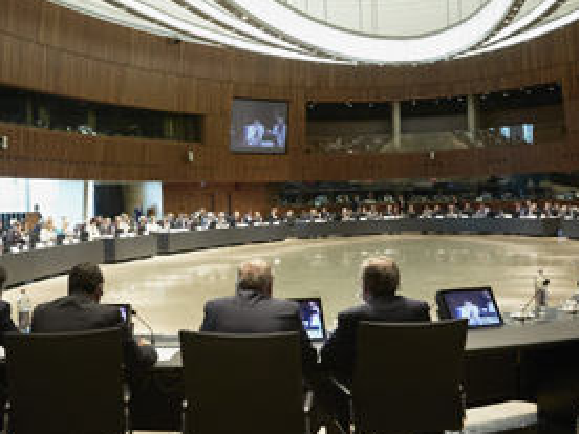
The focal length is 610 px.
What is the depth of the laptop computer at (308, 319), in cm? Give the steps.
Opposite edges: (305, 297), (322, 341)
True size ≈ 30.0 cm
Size in the image = √((322 − 305)² + (341 − 297)²) = 47 px
Depth = focal length × true size / size in the image = 610 × 30.0 / 47 = 389.4 cm
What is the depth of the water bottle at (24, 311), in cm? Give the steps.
Opposite edges: (24, 288), (24, 333)
True size ≈ 30.0 cm
Size in the image = 333 − 288 = 45 px
Depth = focal length × true size / size in the image = 610 × 30.0 / 45 = 406.7 cm
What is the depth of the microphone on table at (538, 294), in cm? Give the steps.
Opposite edges: (543, 271), (524, 319)
True size ≈ 38.6 cm
Size in the image = √((543 − 524)² + (319 − 271)²) = 52 px
Depth = focal length × true size / size in the image = 610 × 38.6 / 52 = 452.8 cm
